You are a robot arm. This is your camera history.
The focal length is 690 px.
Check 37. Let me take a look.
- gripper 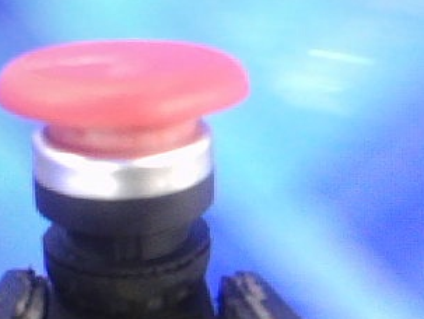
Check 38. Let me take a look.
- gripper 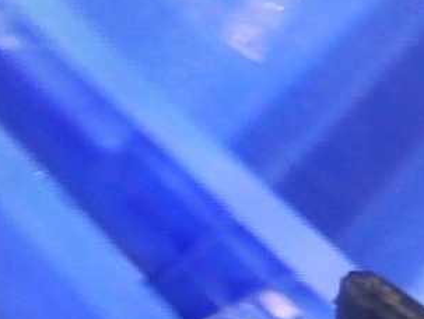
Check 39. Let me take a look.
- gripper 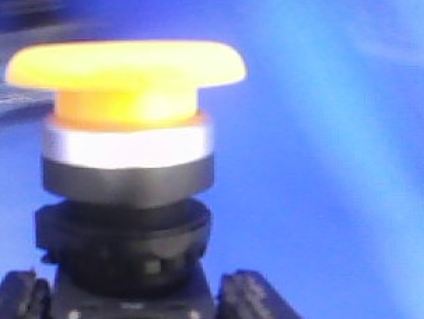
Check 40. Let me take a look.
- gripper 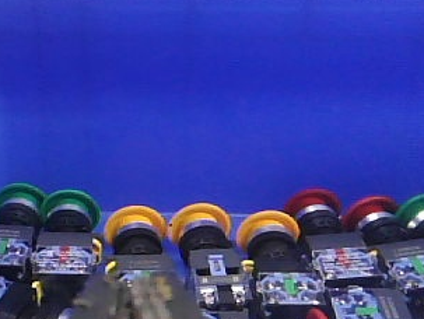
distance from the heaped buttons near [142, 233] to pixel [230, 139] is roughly 9 cm
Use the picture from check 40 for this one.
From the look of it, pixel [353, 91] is 43 cm from the camera.
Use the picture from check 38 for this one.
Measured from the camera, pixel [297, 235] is 23 cm away.
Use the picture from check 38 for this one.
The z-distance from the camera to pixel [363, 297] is 11 cm.
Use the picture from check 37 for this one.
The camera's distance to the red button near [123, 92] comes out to 10 cm.
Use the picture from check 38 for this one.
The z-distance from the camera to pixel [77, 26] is 24 cm.
